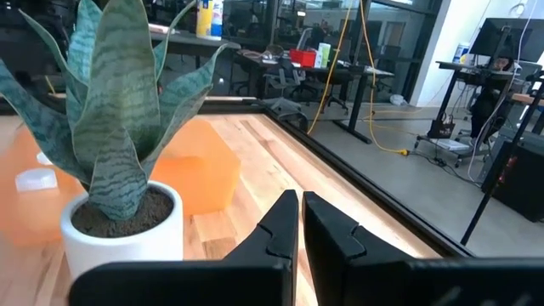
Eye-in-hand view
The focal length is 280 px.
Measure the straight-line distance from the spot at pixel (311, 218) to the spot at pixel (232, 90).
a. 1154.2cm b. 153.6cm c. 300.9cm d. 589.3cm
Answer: c. 300.9cm
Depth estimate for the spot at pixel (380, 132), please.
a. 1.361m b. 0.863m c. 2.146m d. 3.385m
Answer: d. 3.385m
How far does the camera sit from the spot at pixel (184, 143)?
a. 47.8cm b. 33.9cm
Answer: a. 47.8cm
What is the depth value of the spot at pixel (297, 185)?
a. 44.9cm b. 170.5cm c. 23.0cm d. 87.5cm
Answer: a. 44.9cm
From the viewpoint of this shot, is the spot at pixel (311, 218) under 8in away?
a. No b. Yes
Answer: b. Yes
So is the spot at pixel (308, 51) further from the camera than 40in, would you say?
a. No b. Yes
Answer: b. Yes
